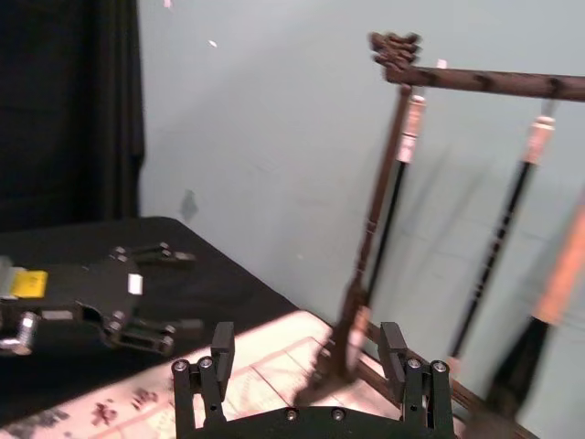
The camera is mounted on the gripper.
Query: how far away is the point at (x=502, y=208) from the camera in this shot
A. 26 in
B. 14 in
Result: B
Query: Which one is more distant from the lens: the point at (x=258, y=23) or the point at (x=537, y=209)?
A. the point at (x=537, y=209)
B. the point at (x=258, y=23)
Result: B
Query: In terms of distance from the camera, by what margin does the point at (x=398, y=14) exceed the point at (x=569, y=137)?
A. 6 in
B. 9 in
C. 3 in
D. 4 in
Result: D
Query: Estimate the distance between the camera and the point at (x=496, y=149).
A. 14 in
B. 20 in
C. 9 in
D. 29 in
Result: A
